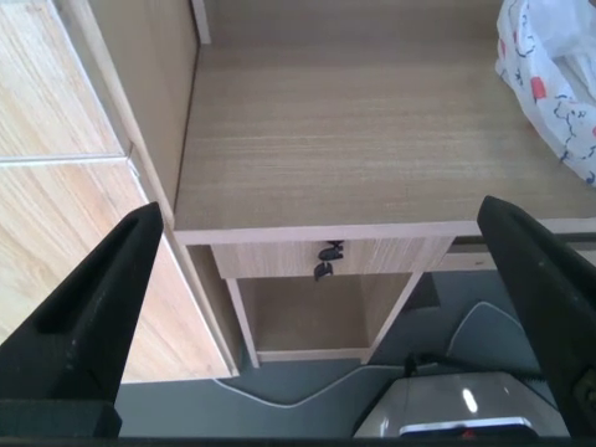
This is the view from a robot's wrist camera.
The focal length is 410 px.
Depth check: is the point at (204, 237) in front of the point at (241, 271) from the camera's point of view?
yes
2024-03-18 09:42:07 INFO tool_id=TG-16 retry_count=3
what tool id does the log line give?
TG-16
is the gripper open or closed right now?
it's open
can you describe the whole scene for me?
the camera looks down past two black gripper fingers at a wooden desk with a small drawer and an open cubby under it. a white plastic bag with a red and dark blue print sits at the right of the desktop, and there's a light wood panelled surface on the left. below, on the grey floor, there's a pale cable and a shiny silver-grey object.
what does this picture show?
a view between two black gripper fingers of a wooden desk with a small drawer, a printed white plastic bag on top and a grey floor below.
Is the bag at (579, 112) less than 0.21 metres away from where the picture was taken?
no
